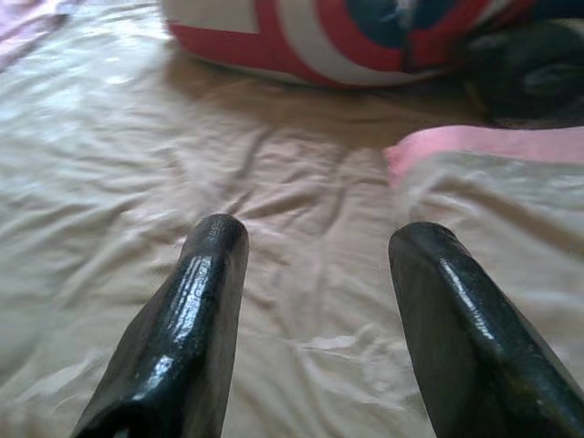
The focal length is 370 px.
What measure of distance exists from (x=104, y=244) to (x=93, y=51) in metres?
0.576

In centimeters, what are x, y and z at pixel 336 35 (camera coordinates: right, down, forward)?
(7.1, -30.8, 60.7)

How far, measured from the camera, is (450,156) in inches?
17.17

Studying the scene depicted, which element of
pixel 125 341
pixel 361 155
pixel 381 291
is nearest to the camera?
pixel 125 341

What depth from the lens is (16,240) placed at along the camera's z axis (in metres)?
0.456

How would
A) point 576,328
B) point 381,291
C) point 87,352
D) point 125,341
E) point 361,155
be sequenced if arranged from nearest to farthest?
1. point 125,341
2. point 576,328
3. point 87,352
4. point 381,291
5. point 361,155

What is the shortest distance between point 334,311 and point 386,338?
0.062 metres

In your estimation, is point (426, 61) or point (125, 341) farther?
point (426, 61)

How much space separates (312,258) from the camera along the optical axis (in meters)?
0.461

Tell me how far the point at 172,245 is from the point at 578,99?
2.066 ft

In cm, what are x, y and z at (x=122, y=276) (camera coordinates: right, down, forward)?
(-20.2, 6.8, 42.8)

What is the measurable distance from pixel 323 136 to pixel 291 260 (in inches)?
10.81

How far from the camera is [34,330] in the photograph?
381 millimetres

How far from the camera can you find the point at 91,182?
53.3 centimetres

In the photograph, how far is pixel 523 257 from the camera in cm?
32.4

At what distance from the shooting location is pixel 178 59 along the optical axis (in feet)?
2.639

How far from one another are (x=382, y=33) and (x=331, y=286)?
0.431 metres

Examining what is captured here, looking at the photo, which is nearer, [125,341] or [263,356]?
[125,341]

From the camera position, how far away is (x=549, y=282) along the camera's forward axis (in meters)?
0.300

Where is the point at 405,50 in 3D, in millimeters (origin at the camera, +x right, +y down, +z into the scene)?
(188, -283, 610)

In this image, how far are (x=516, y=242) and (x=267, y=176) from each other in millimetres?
348

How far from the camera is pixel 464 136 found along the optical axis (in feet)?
1.542

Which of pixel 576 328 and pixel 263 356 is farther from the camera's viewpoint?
pixel 263 356
